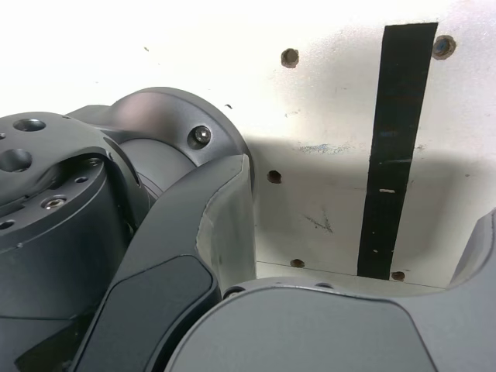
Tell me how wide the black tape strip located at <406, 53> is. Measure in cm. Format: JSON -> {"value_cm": 2}
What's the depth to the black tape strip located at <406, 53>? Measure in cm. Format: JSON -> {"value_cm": 13}
